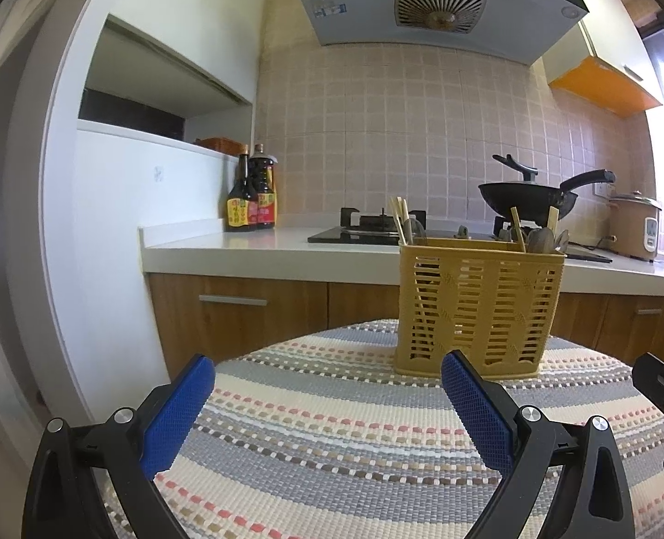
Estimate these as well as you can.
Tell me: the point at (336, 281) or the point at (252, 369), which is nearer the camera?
The point at (252, 369)

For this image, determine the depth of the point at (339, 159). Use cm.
About 97.8 centimetres

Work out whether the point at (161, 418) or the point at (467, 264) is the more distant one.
The point at (467, 264)

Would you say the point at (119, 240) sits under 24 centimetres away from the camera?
No

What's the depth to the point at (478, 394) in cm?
About 7.7 centimetres

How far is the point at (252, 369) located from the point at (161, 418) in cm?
About 26.2 centimetres

